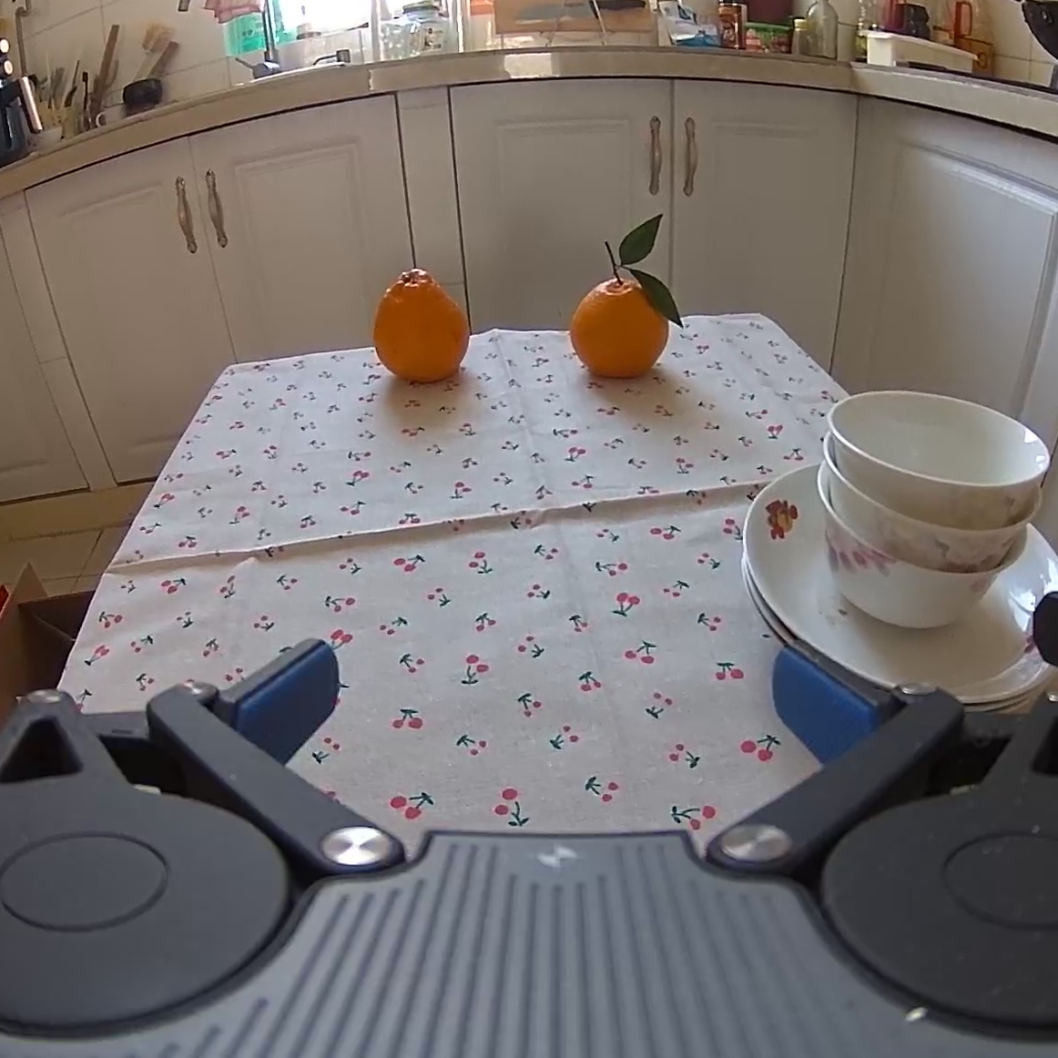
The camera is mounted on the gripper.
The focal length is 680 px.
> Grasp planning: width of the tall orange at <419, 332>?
0.089 metres
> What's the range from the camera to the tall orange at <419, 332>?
0.540 metres
